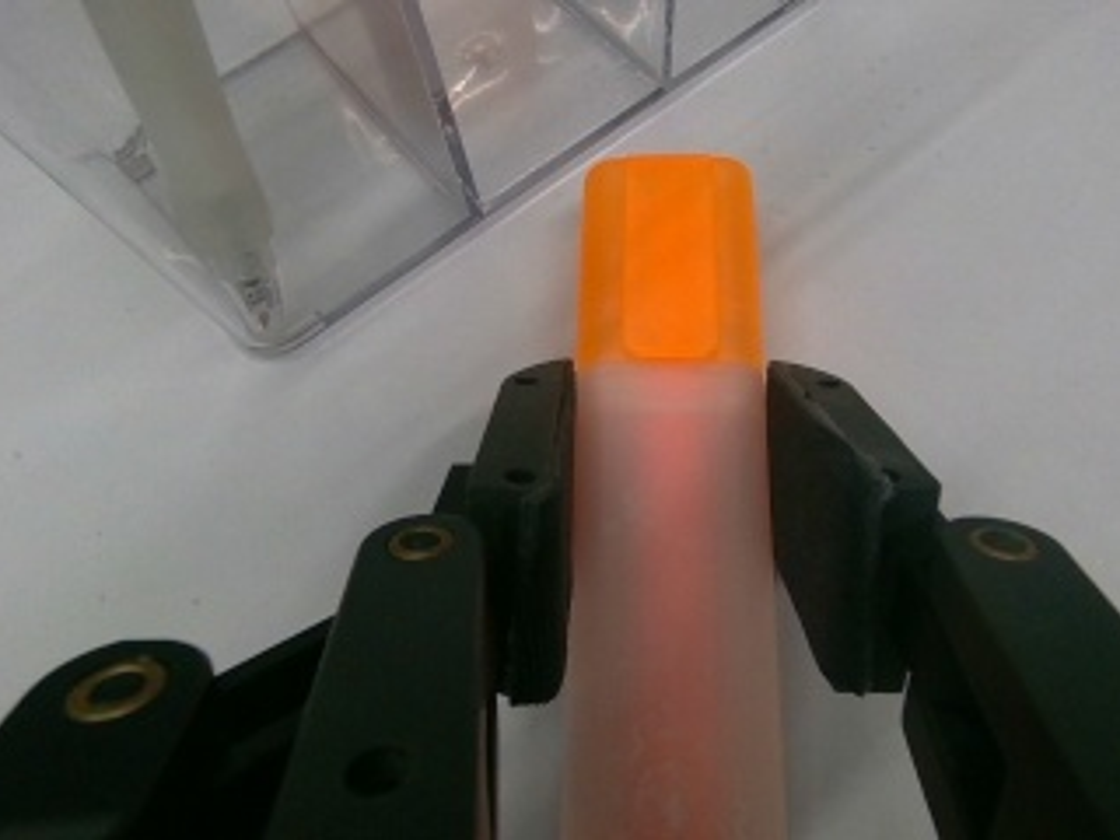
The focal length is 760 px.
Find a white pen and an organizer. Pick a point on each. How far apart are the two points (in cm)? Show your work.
White pen: at (194, 141), depth: about 8.8 cm
Organizer: at (404, 159), depth: about 13.3 cm
Offset across the image: about 1.8 cm
Depth offset = 13.3 - 8.8 = 4.5 cm
Distance = sqrt(offset across the image^2 + depth offset^2) = sqrt(1.8^2 + 4.5^2) = 4.8 cm
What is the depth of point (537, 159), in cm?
13.1
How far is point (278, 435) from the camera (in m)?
0.117
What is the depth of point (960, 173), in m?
0.130
